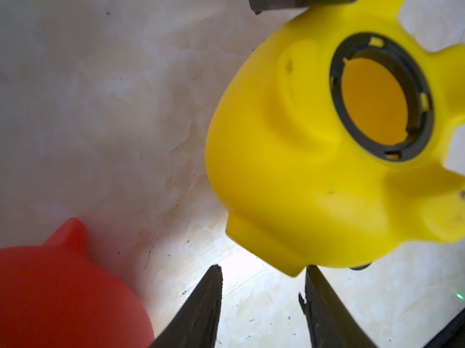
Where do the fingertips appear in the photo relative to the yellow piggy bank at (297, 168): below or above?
In the photo, the fingertips are below the yellow piggy bank at (297, 168).
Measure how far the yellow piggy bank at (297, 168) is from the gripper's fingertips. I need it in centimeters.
The yellow piggy bank at (297, 168) is 6.0 centimeters away.
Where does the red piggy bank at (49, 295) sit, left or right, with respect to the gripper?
Going by the photo, left.
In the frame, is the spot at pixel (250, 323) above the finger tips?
No.
